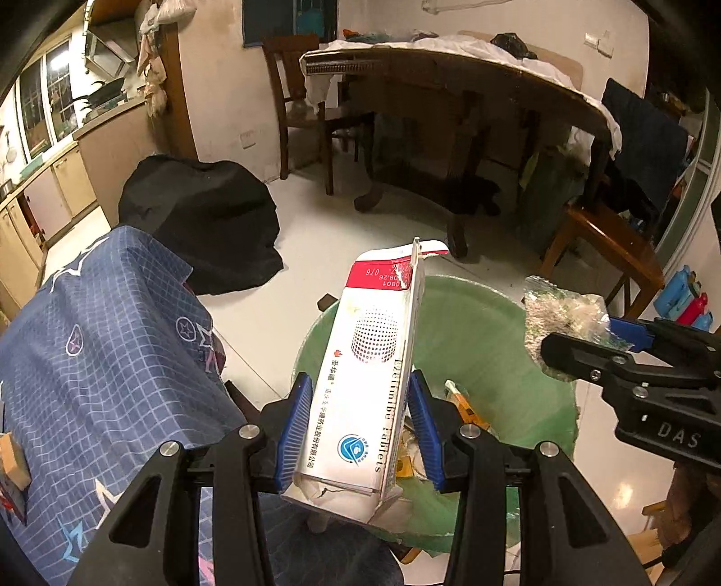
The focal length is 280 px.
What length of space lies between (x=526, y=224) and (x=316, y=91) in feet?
3.684

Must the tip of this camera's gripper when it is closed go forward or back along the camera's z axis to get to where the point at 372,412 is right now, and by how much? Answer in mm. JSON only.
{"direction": "back", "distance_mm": 33}

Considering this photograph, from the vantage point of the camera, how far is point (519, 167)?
125.6 cm

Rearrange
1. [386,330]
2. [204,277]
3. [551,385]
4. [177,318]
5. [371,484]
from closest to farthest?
[371,484]
[386,330]
[551,385]
[177,318]
[204,277]

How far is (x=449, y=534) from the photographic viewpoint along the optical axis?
117 mm

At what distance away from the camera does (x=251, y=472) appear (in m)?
0.061

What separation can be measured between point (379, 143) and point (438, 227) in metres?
0.660

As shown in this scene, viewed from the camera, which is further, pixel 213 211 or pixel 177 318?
pixel 213 211

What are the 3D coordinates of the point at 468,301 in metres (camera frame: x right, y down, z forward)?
(0.113, -0.006, 0.272)

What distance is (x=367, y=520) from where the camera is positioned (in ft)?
0.256

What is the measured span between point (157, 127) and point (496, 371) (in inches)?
67.63

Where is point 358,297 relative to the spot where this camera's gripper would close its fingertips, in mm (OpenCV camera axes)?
(-1, -39, -2)

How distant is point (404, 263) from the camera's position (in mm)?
126

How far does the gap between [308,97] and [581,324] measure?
3.612 feet

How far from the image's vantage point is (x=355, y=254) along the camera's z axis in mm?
1037

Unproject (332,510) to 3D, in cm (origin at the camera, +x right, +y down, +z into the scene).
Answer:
(-1.0, 7.4, 8.1)

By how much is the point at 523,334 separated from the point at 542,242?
1174mm

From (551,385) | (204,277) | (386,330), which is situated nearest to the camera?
(386,330)

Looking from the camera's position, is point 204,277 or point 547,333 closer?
point 547,333

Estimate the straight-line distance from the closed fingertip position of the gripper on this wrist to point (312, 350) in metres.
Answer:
0.096

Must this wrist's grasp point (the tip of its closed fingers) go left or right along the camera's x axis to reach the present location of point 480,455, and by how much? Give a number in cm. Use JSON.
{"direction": "right", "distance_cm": 3.3}

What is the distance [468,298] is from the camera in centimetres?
27.0

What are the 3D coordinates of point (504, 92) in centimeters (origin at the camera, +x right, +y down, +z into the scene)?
(28.2, -41.9, 36.0)

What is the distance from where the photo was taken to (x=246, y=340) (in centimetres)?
79.4

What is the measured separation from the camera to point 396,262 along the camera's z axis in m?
0.128

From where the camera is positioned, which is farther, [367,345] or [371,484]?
[367,345]

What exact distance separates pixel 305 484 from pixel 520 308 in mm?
243
